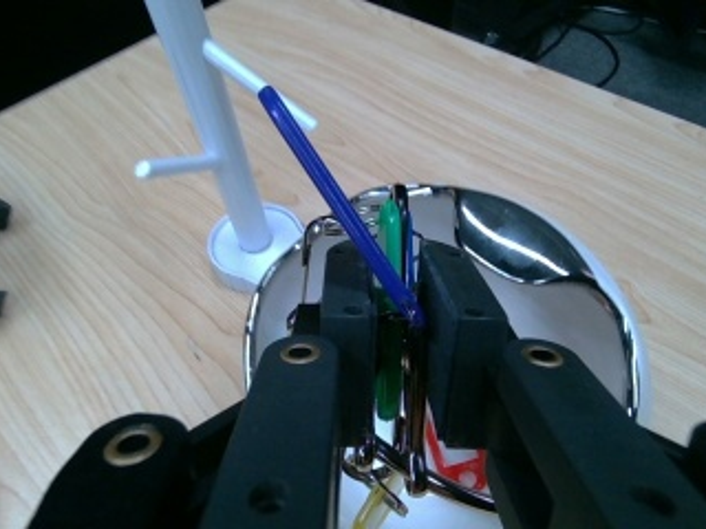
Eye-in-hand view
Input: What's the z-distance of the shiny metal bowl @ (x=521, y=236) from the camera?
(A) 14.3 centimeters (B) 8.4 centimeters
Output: (A) 14.3 centimeters
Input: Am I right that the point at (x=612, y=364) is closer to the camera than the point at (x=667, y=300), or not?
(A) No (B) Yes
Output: (B) Yes
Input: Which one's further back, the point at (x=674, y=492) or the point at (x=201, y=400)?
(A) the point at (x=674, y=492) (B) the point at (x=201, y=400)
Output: (B) the point at (x=201, y=400)
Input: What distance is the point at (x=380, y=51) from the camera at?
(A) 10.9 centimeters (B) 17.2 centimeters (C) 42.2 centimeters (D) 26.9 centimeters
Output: (C) 42.2 centimeters
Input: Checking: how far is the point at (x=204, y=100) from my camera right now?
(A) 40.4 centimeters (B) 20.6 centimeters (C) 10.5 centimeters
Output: (B) 20.6 centimeters
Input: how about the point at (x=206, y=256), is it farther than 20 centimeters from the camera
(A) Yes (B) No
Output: (A) Yes
